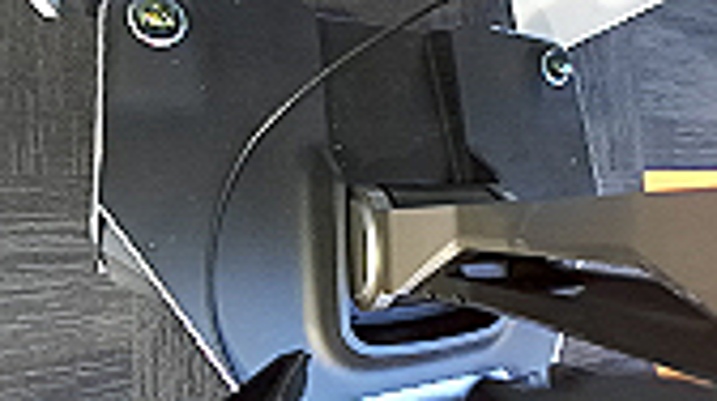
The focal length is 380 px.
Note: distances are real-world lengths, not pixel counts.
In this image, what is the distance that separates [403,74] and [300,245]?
290mm

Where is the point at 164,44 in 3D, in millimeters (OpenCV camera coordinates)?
(-190, -168, 384)

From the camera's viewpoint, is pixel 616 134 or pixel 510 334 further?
pixel 616 134

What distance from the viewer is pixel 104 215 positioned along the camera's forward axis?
0.350 meters

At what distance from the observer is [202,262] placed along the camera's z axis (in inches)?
14.55

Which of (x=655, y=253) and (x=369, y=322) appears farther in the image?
(x=369, y=322)

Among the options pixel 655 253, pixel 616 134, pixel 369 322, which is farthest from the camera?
pixel 616 134

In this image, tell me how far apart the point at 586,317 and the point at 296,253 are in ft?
0.903

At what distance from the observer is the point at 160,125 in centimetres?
37.7

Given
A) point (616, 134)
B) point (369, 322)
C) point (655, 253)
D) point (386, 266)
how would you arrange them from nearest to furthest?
point (655, 253), point (386, 266), point (369, 322), point (616, 134)

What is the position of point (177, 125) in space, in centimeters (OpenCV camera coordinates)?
(-17.6, -8.5, 38.2)

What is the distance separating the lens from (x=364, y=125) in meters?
0.489

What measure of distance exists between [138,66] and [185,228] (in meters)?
0.168

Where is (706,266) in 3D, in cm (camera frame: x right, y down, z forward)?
(12.4, 2.0, 13.4)

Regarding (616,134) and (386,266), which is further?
(616,134)

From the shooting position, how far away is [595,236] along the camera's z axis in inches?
6.77

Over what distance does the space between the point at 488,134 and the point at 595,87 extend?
0.682m

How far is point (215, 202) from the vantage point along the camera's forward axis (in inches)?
15.09

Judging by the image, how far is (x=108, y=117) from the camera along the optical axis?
0.362 meters

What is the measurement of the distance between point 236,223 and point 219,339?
0.112 m

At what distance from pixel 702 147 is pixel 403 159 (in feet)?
3.848

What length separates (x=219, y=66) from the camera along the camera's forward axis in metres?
0.407

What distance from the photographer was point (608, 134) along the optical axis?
1002 millimetres
